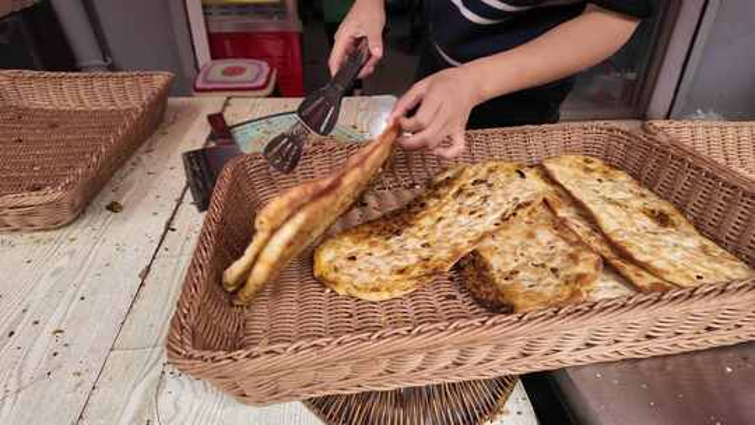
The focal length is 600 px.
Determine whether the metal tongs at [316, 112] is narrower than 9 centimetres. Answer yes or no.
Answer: yes
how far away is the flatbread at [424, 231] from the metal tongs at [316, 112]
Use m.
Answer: 0.18
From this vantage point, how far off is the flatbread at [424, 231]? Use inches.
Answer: 27
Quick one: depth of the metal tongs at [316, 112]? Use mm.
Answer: 654
